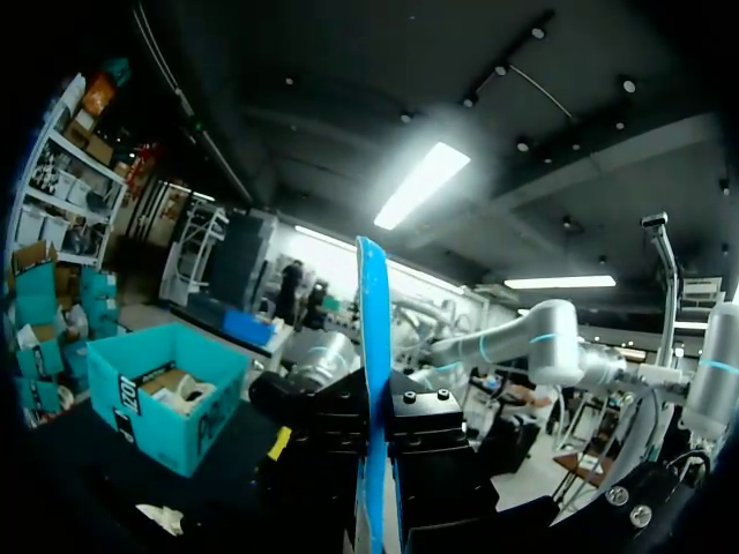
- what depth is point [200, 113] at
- 6.2 feet.
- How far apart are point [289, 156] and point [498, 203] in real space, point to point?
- 9.7 feet.
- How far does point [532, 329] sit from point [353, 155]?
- 9.8 feet.
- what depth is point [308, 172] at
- 11.4 feet.
